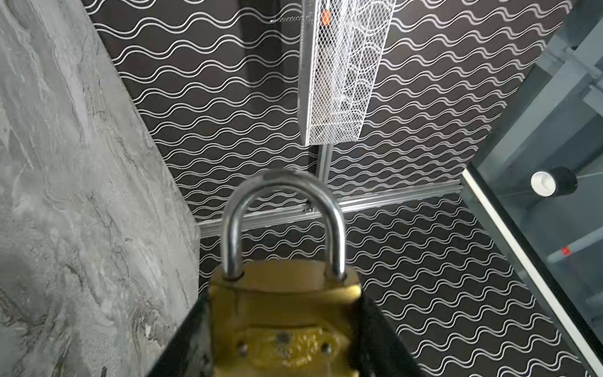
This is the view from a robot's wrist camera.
1. Camera-to-point at (269,113) range? (in mm) Just the number.
621
2. Distance of the point at (504,66) from the lens? (in mm) Just the number.
679
3. Depth reading at the point at (111,171)? (in mm) Just the number.
377
4. Need the closer of the point at (561,59) and the point at (535,319) to the camera.
point at (535,319)
5. Find the distance between the point at (190,338) and the camera. (in mm) Just the number.
77
